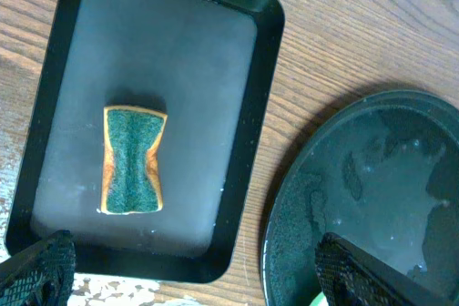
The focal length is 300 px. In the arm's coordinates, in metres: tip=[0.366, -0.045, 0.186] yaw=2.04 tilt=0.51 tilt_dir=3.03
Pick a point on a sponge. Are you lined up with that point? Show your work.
Sponge: at (134, 125)
Going straight down, the gripper lands at: (138, 174)
Error right in the image ~ -0.004 m
Error up in the image ~ 0.043 m
Image right, in the arm's axes = (cos(yaw), sin(yaw)) = (cos(2.04), sin(2.04)) = (-0.452, 0.892)
Image up, in the arm's axes = (-sin(yaw), cos(yaw)) = (-0.892, -0.452)
Move = error right * image right + error up * image up = -0.004 * (-0.452, 0.892) + 0.043 * (-0.892, -0.452) = (-0.037, -0.023) m
Goal = tip + move = (0.366, -0.045) + (-0.037, -0.023) = (0.329, -0.068) m
Distance to move = sqrt((-0.037)**2 + (-0.023)**2) = 0.044 m
Lined up (within 0.02 m)? 0.044 >= 0.02, so no
